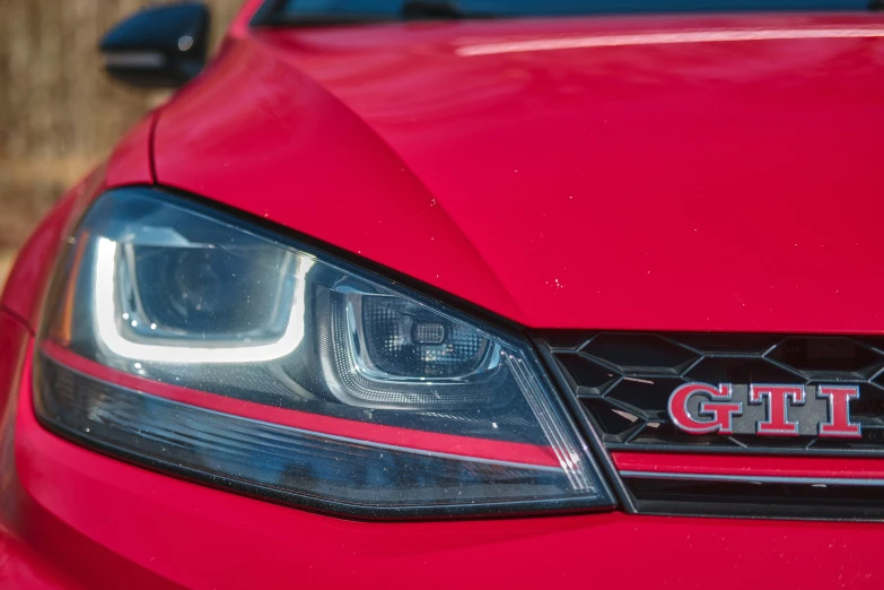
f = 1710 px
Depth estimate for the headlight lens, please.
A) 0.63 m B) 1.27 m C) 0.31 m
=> B
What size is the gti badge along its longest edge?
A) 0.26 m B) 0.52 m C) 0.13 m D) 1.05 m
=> C
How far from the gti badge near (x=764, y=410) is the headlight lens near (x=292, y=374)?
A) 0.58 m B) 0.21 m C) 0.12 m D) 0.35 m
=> D
